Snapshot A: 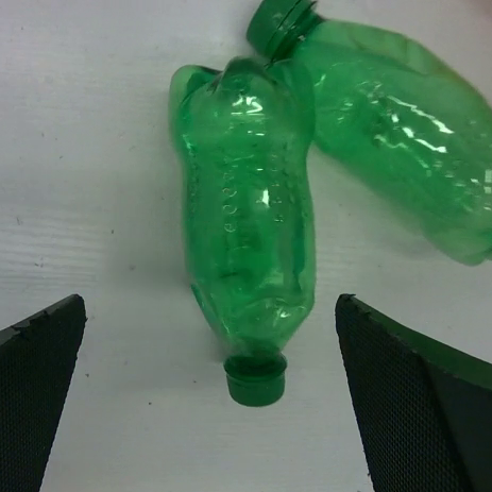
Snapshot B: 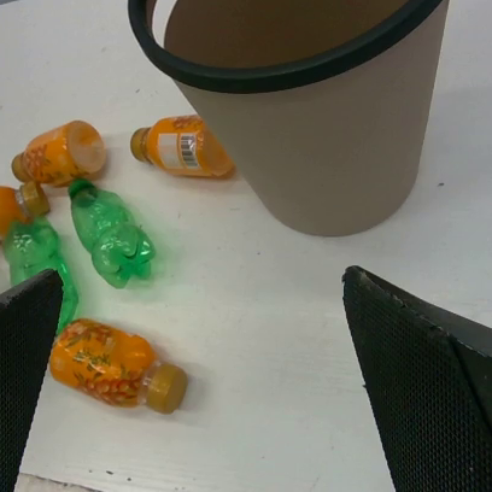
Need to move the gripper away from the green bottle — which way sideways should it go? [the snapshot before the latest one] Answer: Left.
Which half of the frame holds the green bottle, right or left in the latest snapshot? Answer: Left.
